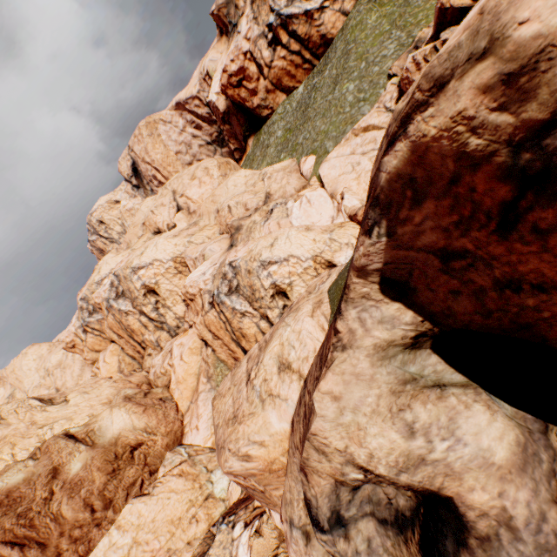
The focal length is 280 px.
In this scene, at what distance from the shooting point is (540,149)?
1.17 metres

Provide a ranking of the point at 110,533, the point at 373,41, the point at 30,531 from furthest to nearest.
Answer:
the point at 373,41, the point at 110,533, the point at 30,531

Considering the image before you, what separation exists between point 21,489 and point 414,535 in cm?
2598

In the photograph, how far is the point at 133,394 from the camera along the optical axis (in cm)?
2845

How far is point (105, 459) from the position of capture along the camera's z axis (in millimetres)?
20984

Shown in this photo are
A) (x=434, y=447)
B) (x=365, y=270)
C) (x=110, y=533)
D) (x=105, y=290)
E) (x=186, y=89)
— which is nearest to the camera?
(x=434, y=447)

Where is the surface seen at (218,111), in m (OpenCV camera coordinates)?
(-12.78, -35.72, 59.69)

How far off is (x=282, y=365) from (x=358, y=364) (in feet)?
10.4

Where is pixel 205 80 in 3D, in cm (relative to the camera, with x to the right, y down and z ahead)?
(-1721, -4688, 6594)

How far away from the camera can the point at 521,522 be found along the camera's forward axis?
180cm

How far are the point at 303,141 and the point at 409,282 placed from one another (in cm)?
3975

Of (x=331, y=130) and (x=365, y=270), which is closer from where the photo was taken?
(x=365, y=270)

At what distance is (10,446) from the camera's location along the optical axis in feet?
79.2

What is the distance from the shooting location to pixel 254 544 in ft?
23.0

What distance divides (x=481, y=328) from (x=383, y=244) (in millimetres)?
1006

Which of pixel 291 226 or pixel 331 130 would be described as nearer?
pixel 291 226

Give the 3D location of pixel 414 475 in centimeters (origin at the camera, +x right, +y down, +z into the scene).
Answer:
(104, 151, 213)

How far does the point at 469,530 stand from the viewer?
2.03 metres

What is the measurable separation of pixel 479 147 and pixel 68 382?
72.7 metres

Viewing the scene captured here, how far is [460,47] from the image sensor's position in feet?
4.38

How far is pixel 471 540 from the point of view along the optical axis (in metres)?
2.03

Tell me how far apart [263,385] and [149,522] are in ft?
69.4
